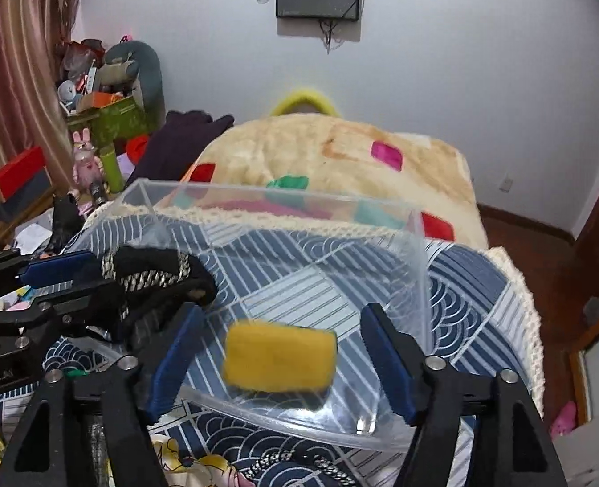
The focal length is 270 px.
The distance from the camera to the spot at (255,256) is 255 millimeters.
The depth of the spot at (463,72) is 1004 millimeters.
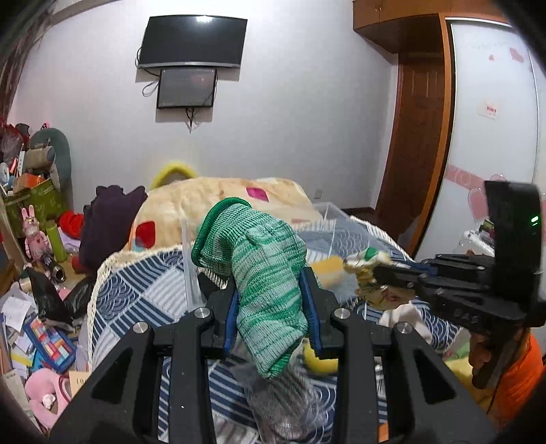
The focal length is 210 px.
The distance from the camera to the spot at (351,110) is 1725 millimeters.
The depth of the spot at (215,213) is 134 millimeters.
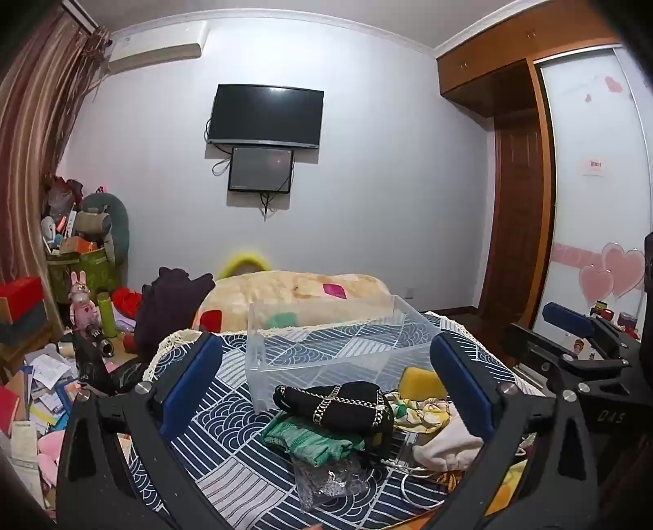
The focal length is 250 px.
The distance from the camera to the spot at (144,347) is 578 millimeters.
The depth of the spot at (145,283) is 1433 millimeters.
